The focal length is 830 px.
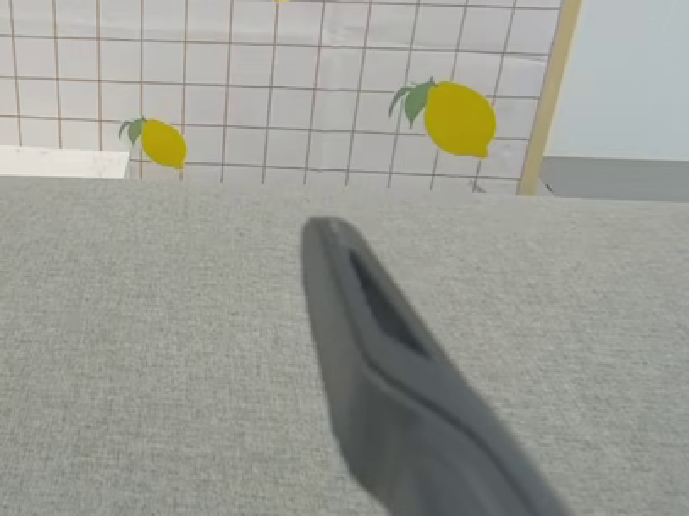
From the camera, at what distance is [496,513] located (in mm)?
72

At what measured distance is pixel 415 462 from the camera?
7.9 centimetres

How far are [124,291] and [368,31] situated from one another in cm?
63.3

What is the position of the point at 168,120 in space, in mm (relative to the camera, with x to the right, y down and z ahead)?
(-198, -159, 927)

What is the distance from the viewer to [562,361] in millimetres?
345

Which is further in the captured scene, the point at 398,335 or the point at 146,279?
the point at 146,279

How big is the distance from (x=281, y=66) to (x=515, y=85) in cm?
25.2

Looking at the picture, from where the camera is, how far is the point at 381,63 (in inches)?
36.50

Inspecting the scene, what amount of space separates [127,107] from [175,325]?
2.113 ft

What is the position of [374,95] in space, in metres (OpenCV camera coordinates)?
(0.031, -0.182, 0.947)

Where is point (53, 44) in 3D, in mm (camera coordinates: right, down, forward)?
(-316, -238, 856)

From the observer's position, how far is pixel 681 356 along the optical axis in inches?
14.22

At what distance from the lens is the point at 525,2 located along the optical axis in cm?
91.6

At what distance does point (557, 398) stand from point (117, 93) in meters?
0.700

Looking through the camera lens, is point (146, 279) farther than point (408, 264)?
No

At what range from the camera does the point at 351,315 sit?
91 millimetres

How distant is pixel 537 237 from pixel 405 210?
0.206 ft

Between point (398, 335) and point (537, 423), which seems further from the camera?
point (537, 423)

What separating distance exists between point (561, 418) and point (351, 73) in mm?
668

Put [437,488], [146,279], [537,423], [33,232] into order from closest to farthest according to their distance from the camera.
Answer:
1. [437,488]
2. [537,423]
3. [146,279]
4. [33,232]

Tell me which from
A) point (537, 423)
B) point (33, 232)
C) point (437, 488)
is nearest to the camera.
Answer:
point (437, 488)

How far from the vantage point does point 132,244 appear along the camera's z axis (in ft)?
1.246

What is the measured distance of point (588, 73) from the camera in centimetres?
113.9
